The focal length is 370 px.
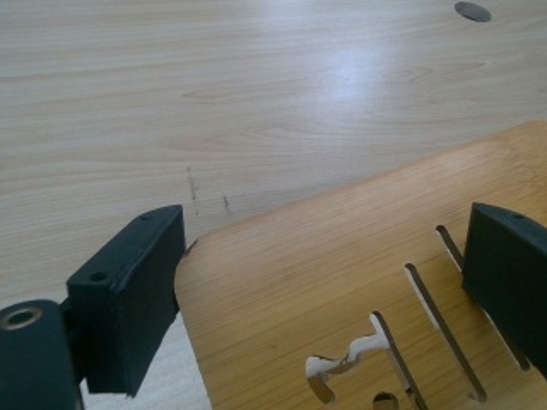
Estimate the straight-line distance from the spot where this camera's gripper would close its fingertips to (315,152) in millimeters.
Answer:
190

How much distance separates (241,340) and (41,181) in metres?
0.23

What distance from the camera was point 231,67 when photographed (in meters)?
0.35

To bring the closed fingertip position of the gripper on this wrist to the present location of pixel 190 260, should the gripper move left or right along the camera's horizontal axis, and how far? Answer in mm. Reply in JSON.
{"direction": "left", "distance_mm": 33}

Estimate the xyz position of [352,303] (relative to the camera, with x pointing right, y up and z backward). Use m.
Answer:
(0.018, -0.022, -0.084)

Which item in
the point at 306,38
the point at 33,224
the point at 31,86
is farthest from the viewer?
the point at 306,38

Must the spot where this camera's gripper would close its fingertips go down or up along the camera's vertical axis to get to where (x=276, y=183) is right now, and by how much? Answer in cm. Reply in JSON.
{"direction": "up", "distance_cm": 2.3}

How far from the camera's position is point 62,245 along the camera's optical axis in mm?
231

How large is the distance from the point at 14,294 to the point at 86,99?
16.4 centimetres

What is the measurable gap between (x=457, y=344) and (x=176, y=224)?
0.226 ft

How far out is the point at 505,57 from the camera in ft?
1.35

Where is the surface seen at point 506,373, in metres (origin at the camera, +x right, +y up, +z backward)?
(0.051, -0.037, -0.079)

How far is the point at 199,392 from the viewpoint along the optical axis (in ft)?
0.63

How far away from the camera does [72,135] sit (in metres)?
0.28

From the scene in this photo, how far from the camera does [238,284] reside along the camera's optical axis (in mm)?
84

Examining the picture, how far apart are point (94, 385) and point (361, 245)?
62 millimetres

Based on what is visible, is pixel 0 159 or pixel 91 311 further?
pixel 0 159

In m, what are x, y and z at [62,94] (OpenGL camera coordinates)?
(-0.170, 0.089, -0.304)

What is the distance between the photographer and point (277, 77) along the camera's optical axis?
0.34m

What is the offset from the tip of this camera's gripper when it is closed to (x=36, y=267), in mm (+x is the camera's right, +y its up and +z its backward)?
(-153, -29, -109)

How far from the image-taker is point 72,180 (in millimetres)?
258

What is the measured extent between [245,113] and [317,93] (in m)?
0.07

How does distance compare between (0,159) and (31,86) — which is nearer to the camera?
(0,159)

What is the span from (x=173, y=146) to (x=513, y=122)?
0.32 m

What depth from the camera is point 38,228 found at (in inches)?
9.28

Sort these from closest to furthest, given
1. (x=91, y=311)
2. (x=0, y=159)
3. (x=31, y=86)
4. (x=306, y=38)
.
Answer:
(x=91, y=311) < (x=0, y=159) < (x=31, y=86) < (x=306, y=38)

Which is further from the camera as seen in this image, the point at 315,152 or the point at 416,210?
the point at 315,152
